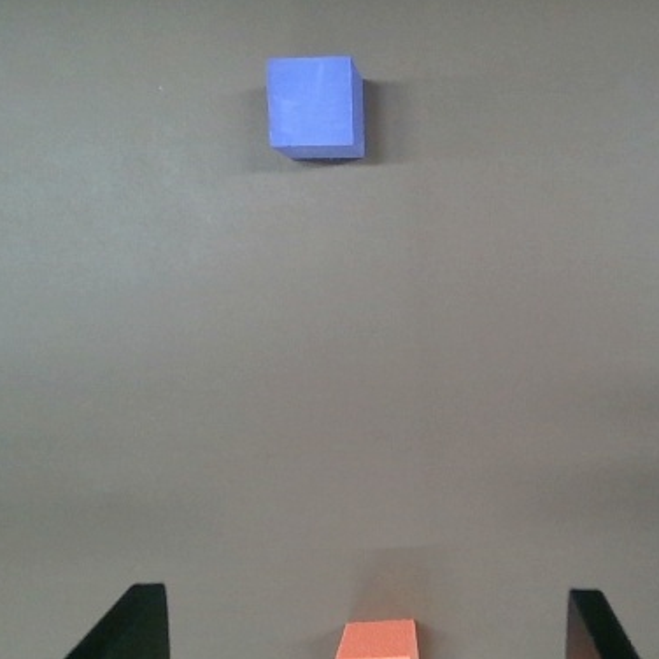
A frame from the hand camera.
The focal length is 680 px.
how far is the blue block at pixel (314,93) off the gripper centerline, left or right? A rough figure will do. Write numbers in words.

Two inches left.

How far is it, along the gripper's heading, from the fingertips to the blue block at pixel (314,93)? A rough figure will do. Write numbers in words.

Thirteen inches.

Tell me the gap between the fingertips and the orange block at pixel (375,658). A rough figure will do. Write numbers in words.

Sixteen inches.

